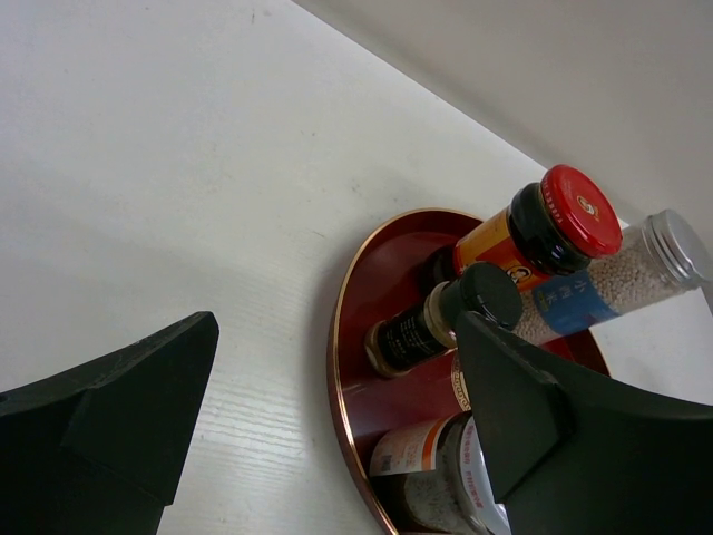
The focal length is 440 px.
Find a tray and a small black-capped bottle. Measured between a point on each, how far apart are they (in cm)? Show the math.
Tray: at (370, 406), depth ≈ 28.5 cm
Small black-capped bottle: at (404, 340), depth ≈ 27.2 cm
Difference across the image ≈ 5.0 cm
Depth difference = 28.5 - 27.2 = 1.3 cm
Distance = √(difference across the image² + depth difference²) = √(5.0² + 1.3²) = 5.2 cm
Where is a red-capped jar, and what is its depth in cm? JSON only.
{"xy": [558, 225], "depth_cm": 25.6}
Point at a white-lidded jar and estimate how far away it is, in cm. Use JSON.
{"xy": [662, 262], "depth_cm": 28.7}
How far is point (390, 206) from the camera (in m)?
0.386
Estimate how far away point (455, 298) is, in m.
0.232
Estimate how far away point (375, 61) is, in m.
0.480
